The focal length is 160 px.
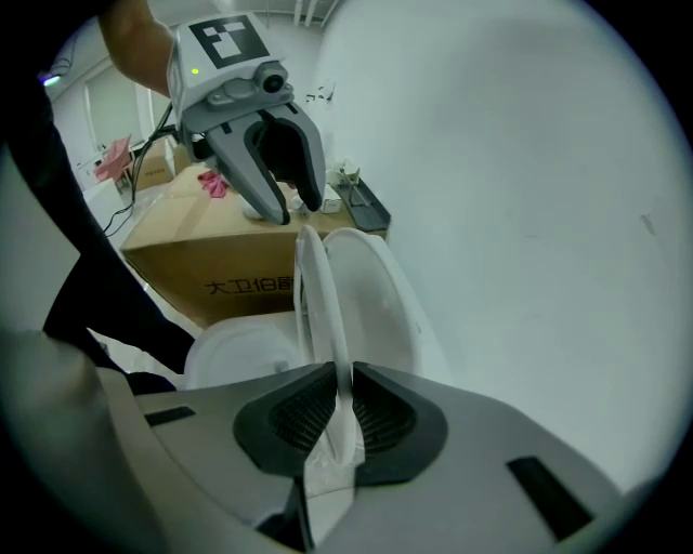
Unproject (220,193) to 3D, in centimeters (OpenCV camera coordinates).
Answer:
(-45.5, -30.7, 46.3)

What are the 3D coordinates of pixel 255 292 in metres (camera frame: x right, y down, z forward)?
(-0.349, 0.055, 0.573)

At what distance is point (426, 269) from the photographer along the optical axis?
380 mm

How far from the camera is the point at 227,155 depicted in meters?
0.09

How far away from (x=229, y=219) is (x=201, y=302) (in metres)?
0.37

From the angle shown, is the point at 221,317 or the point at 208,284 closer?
the point at 208,284

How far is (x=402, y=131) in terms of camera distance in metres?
0.37

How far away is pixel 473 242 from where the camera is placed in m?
0.26

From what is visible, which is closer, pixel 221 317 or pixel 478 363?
pixel 478 363

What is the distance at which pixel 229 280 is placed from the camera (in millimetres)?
485

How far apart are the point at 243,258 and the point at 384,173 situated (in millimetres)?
526

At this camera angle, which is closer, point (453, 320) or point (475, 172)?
point (475, 172)

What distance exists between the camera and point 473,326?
10.48 inches

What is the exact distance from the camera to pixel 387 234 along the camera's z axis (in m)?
0.52

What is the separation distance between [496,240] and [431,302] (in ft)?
0.66

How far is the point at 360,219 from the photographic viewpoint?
0.52 meters

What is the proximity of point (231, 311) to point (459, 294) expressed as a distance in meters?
0.81

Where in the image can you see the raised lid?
(374, 292)
